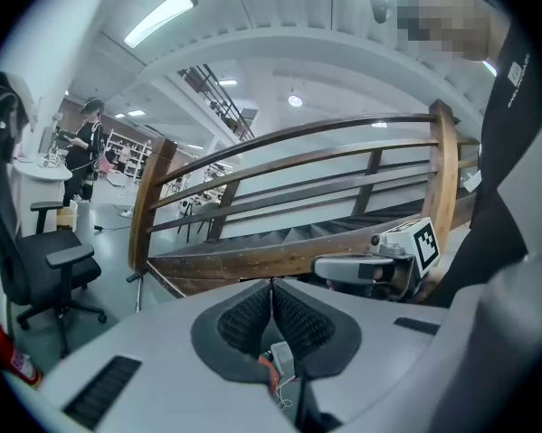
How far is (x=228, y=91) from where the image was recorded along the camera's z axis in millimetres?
3586

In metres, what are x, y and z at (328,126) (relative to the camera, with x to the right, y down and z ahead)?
(0.332, -0.527, 0.673)

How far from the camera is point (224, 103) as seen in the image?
11.529 feet

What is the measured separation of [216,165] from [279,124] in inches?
105.83

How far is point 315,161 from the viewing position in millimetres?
709

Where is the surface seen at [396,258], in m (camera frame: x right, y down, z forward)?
(0.164, 0.056, 0.137)

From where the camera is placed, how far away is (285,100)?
4.33 m

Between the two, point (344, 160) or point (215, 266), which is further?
point (344, 160)

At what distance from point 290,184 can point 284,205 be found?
0.36 m

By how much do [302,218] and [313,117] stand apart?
13.523 ft

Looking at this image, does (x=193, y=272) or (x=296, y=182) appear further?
(x=296, y=182)

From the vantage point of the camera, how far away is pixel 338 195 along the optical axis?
2077 mm

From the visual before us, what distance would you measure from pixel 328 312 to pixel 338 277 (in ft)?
0.37

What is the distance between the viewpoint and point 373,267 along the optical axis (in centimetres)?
14.0

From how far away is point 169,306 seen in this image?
0.202 ft

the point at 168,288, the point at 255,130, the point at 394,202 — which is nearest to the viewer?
the point at 168,288

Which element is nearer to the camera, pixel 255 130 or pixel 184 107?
pixel 184 107

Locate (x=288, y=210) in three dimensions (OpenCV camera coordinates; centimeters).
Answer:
(28.5, -10.5, 225.0)

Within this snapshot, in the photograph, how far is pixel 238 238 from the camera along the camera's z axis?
216.0cm

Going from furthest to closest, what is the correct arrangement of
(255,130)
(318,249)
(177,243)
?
(255,130) > (177,243) > (318,249)

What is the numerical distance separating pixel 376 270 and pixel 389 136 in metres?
3.37

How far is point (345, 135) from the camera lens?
2.18m

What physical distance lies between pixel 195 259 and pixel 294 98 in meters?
5.71
